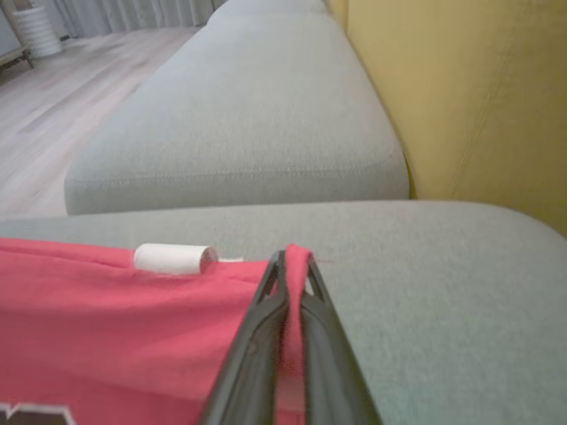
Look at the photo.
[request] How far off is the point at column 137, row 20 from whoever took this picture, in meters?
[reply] ~3.026 m
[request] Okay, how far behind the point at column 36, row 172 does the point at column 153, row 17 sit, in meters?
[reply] ~1.880 m
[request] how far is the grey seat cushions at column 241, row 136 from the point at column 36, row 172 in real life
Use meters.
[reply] ~1.120 m
